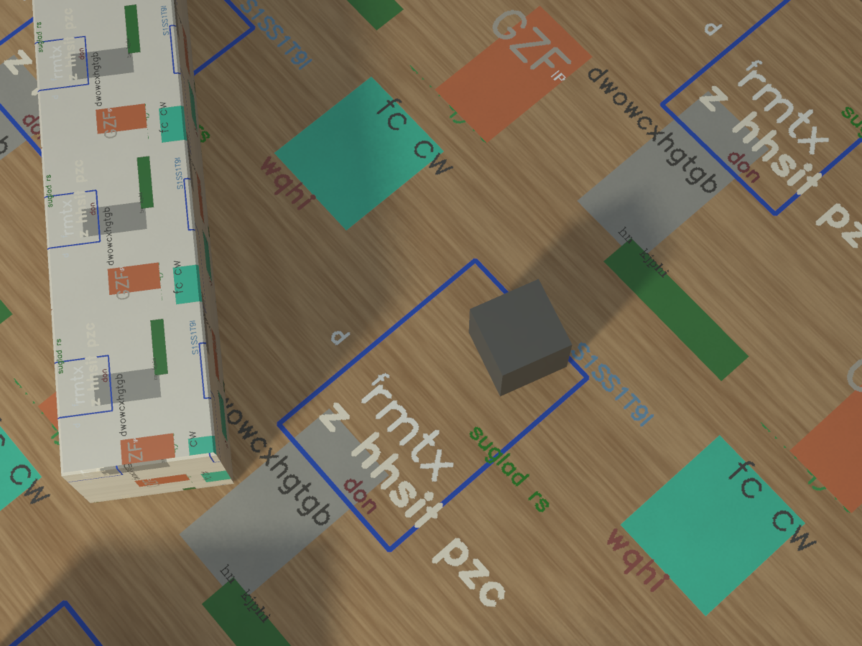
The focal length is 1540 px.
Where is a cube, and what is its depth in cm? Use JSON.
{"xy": [519, 337], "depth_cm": 50.2}
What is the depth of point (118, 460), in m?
0.473
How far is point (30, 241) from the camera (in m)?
0.541
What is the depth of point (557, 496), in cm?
51.0
